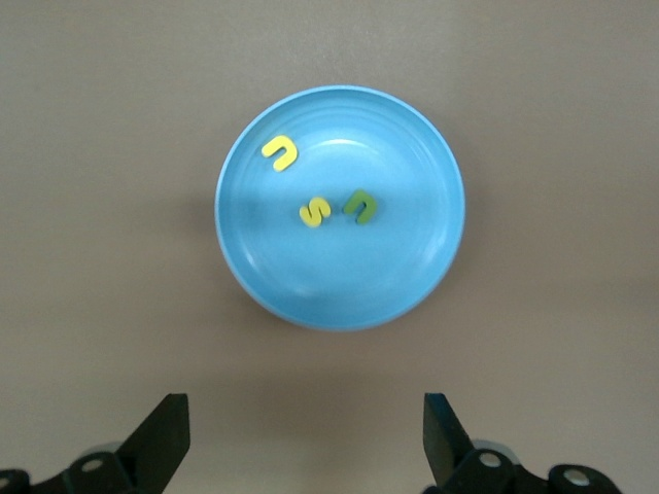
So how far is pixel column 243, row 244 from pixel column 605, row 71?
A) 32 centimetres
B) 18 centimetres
A) 32 centimetres
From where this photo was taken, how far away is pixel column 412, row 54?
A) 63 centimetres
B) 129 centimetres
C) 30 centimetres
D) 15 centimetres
C) 30 centimetres
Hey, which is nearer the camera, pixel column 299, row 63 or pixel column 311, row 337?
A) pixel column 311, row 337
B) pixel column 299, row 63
B) pixel column 299, row 63
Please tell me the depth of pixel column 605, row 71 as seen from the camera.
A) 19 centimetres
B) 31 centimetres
B) 31 centimetres
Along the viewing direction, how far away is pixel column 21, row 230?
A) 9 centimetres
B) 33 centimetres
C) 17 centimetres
B) 33 centimetres
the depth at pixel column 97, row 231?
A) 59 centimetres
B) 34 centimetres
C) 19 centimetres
B) 34 centimetres
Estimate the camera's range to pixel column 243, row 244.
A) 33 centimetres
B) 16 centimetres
A) 33 centimetres
